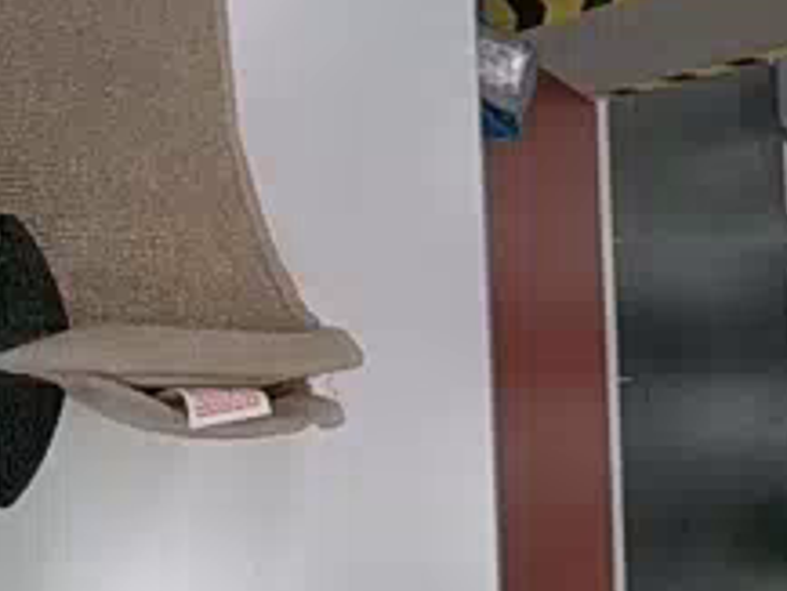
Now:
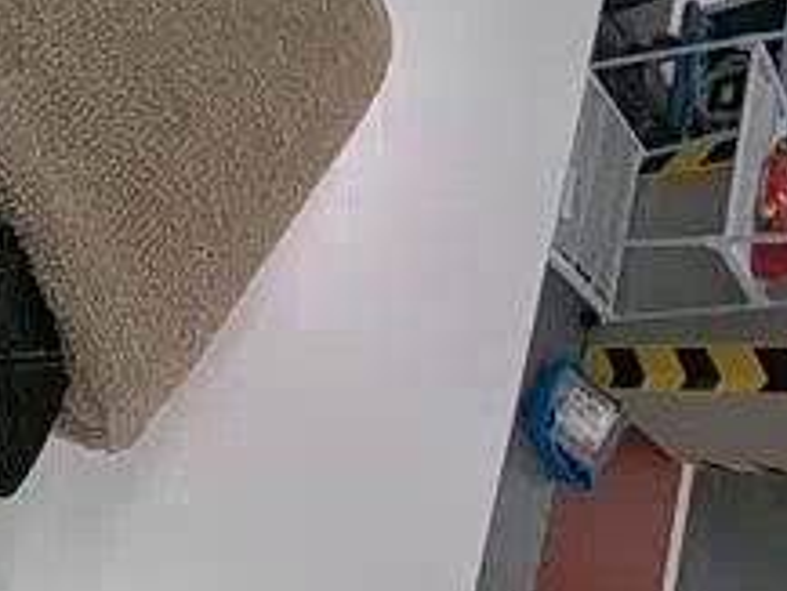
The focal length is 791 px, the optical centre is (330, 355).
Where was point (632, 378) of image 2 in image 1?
[535, 16]
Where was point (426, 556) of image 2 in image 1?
out of view
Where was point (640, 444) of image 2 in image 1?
[556, 88]
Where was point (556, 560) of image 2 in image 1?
[503, 216]
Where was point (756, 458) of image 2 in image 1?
[661, 70]
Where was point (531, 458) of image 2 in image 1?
hidden
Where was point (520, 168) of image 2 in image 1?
out of view
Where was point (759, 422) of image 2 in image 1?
[660, 23]
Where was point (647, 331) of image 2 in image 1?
out of view
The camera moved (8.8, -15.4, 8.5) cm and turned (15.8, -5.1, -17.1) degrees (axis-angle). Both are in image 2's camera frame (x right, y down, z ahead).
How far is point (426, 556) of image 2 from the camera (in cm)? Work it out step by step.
Same point in image 1: out of view, so can't triangulate
Depth by eye ≈ 35.5 cm
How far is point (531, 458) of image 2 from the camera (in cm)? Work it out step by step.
Same point in image 1: hidden, so can't triangulate
Depth by eye ≈ 209.1 cm
